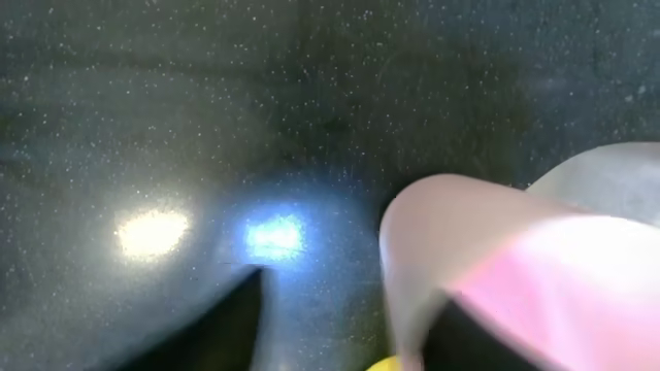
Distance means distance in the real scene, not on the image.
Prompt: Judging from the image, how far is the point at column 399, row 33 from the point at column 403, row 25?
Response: Best guess: 0.3 cm.

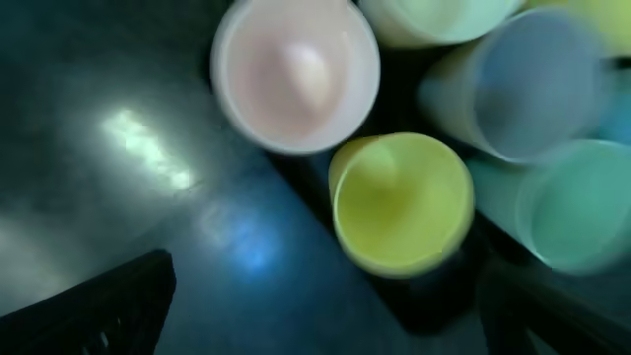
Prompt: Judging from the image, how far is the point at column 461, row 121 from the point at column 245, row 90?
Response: Best guess: 11.7 cm.

